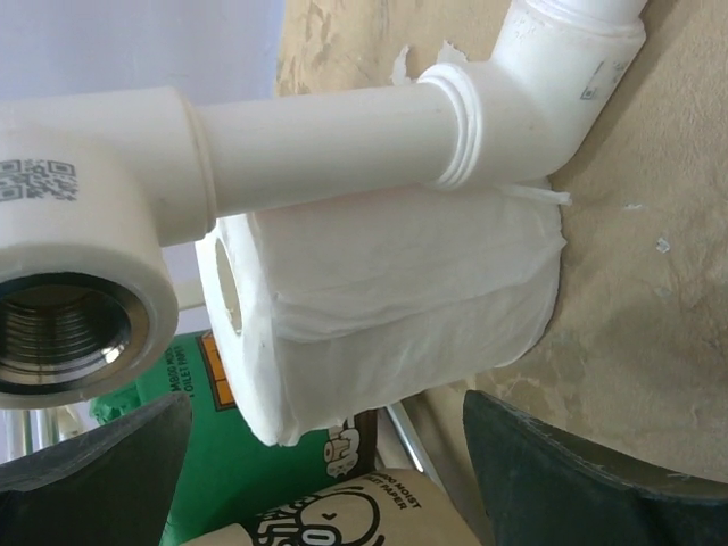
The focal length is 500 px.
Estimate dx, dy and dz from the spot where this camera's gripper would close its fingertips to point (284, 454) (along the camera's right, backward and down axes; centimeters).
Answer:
(-2.5, -8.4, 4.8)

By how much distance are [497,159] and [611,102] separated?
0.137ft

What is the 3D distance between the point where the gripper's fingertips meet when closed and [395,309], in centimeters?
3.5

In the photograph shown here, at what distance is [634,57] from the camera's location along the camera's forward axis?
0.442 ft

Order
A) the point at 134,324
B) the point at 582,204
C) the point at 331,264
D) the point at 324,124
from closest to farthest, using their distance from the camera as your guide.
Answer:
the point at 134,324 < the point at 324,124 < the point at 331,264 < the point at 582,204

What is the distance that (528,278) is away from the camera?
0.523 feet

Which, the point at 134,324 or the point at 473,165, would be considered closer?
the point at 134,324

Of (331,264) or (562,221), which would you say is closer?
(331,264)

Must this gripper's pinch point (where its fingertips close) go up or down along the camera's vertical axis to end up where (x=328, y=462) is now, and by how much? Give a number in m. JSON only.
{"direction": "down", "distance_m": 0.055}

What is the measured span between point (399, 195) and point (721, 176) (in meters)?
0.077

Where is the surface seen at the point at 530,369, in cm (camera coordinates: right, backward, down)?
(6.3, -19.2, 3.7)

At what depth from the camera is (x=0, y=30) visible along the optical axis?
0.282 m

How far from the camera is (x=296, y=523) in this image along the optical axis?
19.9 cm

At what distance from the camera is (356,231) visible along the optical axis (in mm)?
133

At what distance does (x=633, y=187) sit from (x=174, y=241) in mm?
123

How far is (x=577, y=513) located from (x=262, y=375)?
0.084 metres

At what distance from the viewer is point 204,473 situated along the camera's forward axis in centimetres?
21.2

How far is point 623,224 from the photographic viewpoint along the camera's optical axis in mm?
147

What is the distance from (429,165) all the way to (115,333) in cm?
8.2

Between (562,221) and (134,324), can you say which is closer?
(134,324)

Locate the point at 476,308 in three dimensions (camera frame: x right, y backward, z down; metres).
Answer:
(0.034, -0.153, 0.011)

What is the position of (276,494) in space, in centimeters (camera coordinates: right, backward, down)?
(-4.1, -22.8, 10.4)

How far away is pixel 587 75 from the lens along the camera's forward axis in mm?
123

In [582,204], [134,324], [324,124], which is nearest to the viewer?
[134,324]

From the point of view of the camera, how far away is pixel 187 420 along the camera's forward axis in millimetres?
141

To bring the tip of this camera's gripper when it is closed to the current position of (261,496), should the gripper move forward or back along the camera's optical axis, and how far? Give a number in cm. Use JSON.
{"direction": "forward", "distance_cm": 7.9}
